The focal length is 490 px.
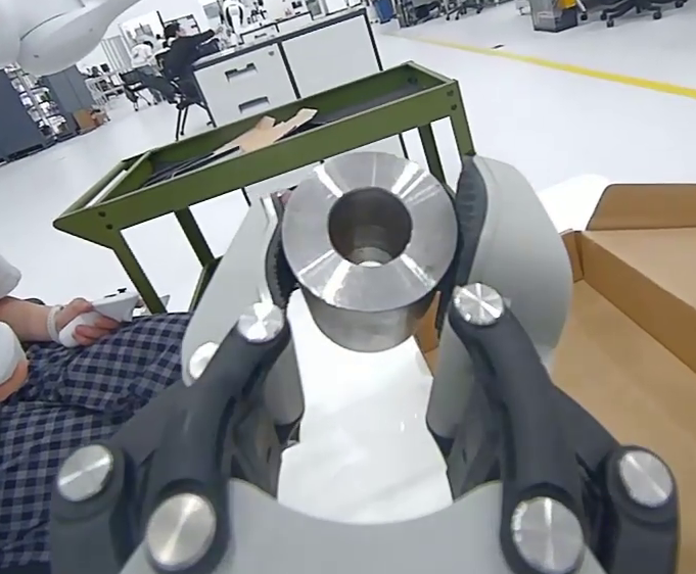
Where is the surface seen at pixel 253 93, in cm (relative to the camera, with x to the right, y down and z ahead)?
(-39.2, -78.1, 189.9)

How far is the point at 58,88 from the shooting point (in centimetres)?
514.7

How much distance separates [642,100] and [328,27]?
1553 millimetres

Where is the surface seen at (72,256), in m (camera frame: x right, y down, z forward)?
(-1.625, -0.189, 2.980)

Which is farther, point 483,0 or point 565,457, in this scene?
point 483,0

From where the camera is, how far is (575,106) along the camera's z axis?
234.2 cm

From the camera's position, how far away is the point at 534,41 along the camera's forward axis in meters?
3.66

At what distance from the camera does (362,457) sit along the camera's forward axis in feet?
1.55

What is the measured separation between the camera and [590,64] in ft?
9.01

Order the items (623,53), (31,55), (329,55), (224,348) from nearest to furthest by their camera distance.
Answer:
(224,348)
(31,55)
(329,55)
(623,53)

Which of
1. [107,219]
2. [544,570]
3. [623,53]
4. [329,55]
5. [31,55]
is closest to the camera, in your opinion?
[544,570]

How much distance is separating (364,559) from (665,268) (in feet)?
1.52

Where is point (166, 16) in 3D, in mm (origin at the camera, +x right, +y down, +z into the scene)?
(-2173, -3139, 5362)

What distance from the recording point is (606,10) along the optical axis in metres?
3.34

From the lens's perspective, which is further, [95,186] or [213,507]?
[95,186]

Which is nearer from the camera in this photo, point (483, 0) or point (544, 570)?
point (544, 570)

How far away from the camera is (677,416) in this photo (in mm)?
381

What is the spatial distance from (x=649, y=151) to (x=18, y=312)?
6.631ft

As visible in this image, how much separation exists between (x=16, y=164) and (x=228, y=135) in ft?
18.08

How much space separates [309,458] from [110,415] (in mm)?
361

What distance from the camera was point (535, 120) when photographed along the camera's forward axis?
7.884 feet

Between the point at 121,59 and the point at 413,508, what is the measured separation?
20.631 ft

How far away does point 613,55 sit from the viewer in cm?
274.4
